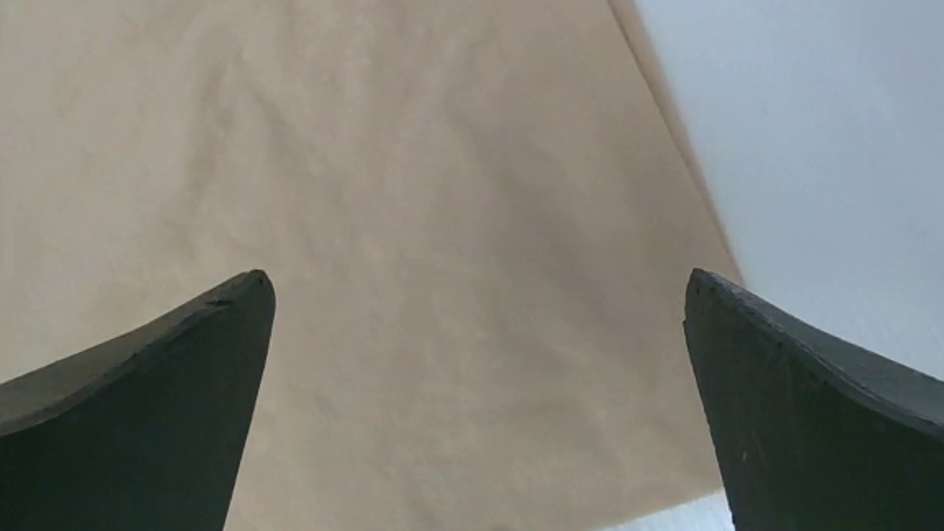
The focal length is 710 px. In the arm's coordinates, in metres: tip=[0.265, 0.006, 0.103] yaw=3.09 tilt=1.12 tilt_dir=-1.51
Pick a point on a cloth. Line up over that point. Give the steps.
Cloth: pixel (208, 43)
Going straight down, the gripper lands at: (542, 316)
Offset right in the image ~ -0.134 m
Offset up in the image ~ 0.111 m
Image right, in the arm's axes = (cos(yaw), sin(yaw)) = (cos(3.09), sin(3.09)) = (-0.999, 0.052)
Image up, in the arm's axes = (-sin(yaw), cos(yaw)) = (-0.052, -0.999)
Move = offset right * image right + offset up * image up = -0.134 * (-0.999, 0.052) + 0.111 * (-0.052, -0.999) = (0.128, -0.118) m
Target = tip + move = (0.265, 0.006) + (0.128, -0.118) = (0.393, -0.112) m
Distance to move = sqrt(0.128**2 + (-0.118)**2) = 0.174 m
Lined up before moving (within 0.02 m)? 0.174 >= 0.02, so no
